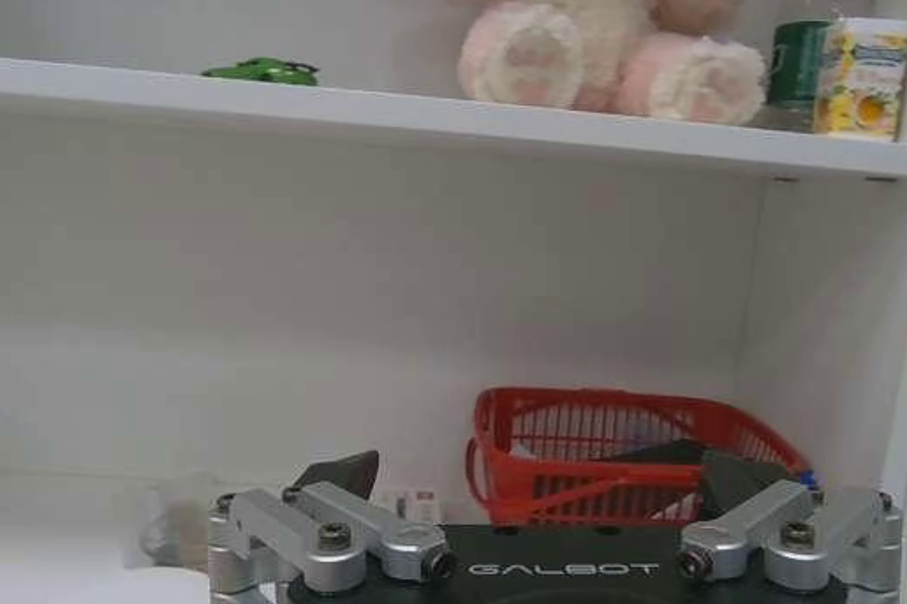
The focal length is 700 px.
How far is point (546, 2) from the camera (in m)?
0.484
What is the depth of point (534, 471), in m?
0.485
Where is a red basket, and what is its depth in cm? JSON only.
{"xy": [545, 441], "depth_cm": 65.8}
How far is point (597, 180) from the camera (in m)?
0.633
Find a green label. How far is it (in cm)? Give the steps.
Pixel: (798, 41)
Opposite edges: (792, 106), (802, 22)
Apparent span = √((802 - 792)² + (106 - 22)²) = 85 px
Actual span ≈ 5.8 cm
Distance = focal length · actual span / apparent span = 700 · 5.8 / 85 = 47.8 cm
